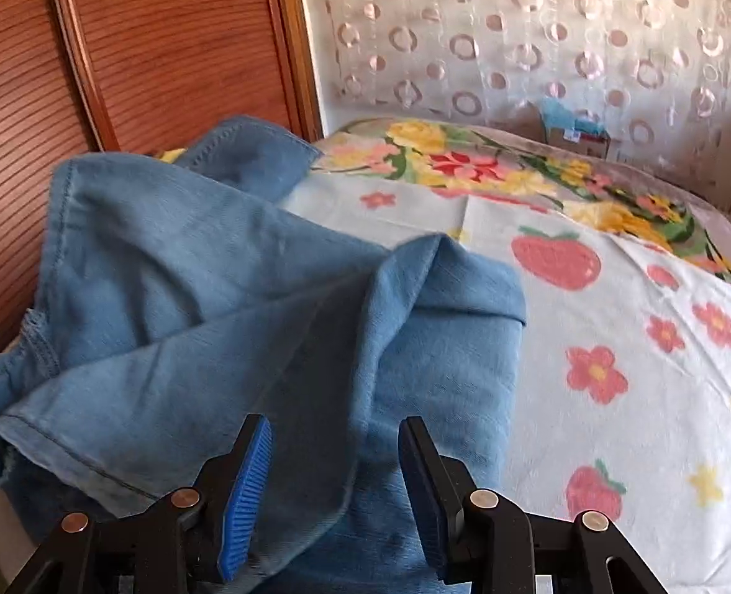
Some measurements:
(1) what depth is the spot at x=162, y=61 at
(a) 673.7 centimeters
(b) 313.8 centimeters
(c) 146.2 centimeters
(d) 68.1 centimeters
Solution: (d)
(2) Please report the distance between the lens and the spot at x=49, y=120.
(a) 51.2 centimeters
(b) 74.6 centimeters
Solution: (a)
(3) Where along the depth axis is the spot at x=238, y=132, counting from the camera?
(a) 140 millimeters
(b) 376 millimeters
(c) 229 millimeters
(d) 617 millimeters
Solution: (b)
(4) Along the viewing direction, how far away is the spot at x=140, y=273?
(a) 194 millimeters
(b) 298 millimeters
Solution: (a)
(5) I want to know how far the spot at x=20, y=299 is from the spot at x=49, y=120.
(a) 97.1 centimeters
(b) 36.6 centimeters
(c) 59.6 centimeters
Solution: (b)
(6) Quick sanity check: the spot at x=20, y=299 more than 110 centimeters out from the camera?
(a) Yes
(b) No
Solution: (b)
